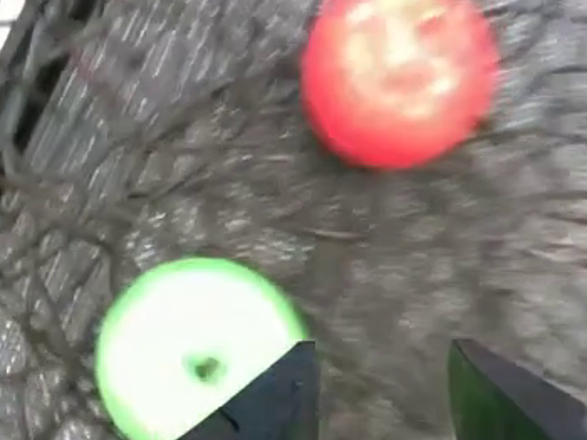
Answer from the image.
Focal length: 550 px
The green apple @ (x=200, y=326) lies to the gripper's left.
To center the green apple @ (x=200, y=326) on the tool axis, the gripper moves 5.7 centimetres left and 2.8 centimetres down.
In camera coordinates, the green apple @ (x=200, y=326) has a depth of 19.1 centimetres.
